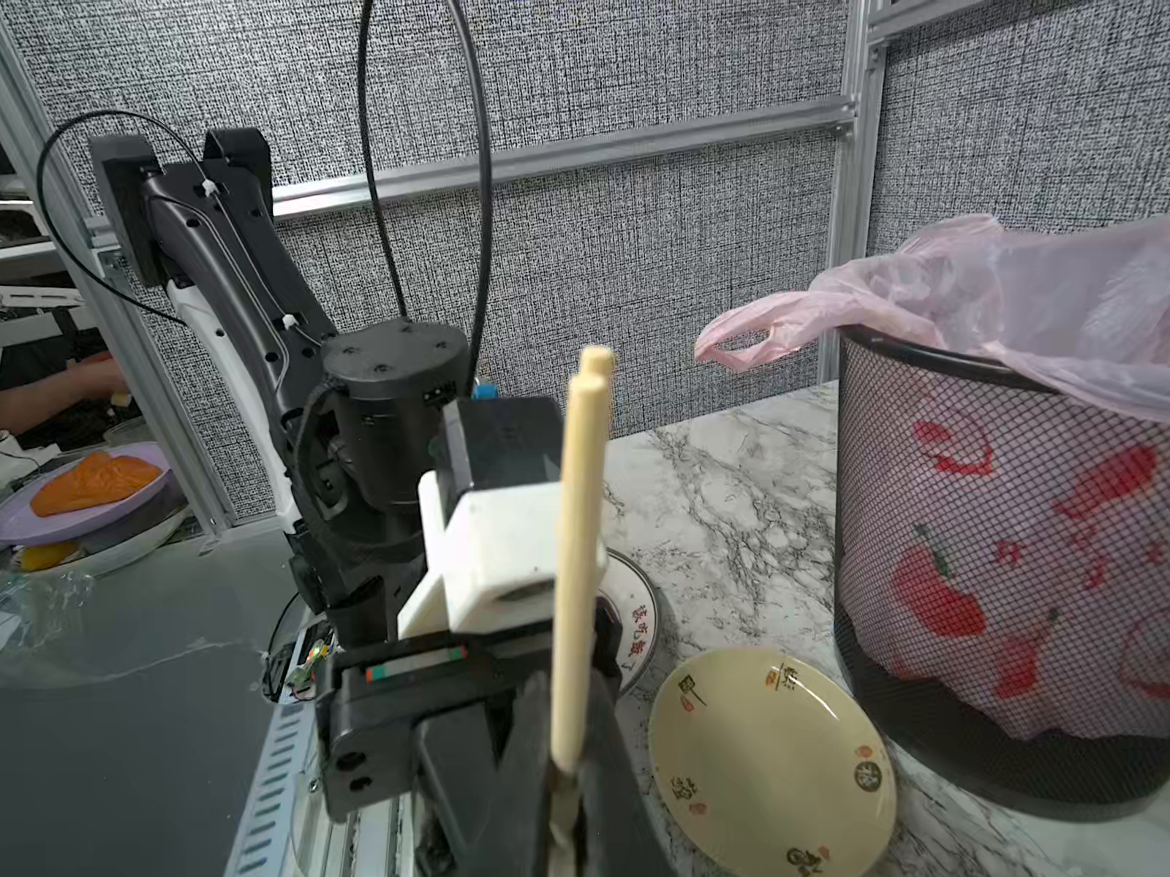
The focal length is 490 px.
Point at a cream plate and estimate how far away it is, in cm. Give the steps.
Position in the image: (771, 765)
Edges: (652, 762), (889, 762)
Span in pixels = 889 − 652 = 237 px
Physical span ≈ 15.2 cm
Distance = focal length × physical span / span in pixels = 490 × 15.2 / 237 = 31.4 cm
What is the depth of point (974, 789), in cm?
30.6
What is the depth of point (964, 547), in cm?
25.3
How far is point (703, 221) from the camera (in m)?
0.766
